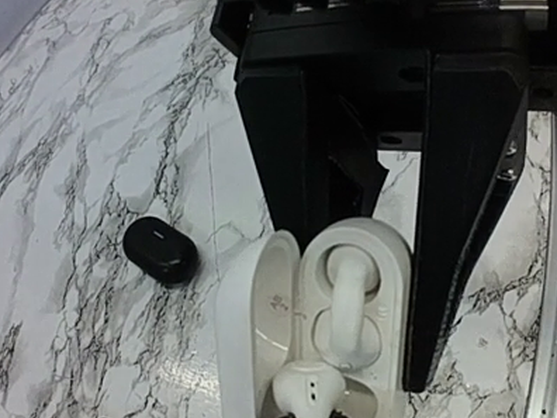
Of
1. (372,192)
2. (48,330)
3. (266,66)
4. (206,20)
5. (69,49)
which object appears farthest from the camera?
(69,49)

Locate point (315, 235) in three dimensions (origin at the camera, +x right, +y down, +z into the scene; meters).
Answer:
(0.009, 0.006, 0.114)

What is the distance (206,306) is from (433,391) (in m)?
0.165

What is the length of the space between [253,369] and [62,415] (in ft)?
0.962

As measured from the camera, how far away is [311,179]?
0.369ft

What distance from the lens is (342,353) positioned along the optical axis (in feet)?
0.323

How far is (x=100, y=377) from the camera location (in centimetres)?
31.9

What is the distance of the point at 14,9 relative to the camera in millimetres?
625

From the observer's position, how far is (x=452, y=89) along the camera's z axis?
91 millimetres

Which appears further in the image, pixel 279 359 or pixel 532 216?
pixel 532 216

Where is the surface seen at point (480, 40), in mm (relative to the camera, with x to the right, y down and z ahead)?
(42, -36, 90)

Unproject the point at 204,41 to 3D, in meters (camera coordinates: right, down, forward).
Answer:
(-0.081, -0.179, 0.486)

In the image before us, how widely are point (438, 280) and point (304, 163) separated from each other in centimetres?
4.0

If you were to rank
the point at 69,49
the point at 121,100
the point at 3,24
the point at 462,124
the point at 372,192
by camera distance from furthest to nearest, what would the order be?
the point at 3,24
the point at 69,49
the point at 121,100
the point at 372,192
the point at 462,124

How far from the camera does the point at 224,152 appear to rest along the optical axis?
399 millimetres

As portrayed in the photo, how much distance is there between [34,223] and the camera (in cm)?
41.0

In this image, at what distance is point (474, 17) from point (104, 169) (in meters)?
0.388

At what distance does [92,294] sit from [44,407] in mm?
99

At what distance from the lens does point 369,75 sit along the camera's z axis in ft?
0.367

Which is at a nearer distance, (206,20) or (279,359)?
(279,359)

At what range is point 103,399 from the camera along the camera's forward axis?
31.0cm

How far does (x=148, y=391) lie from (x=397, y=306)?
0.864 ft

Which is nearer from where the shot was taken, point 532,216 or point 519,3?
point 519,3
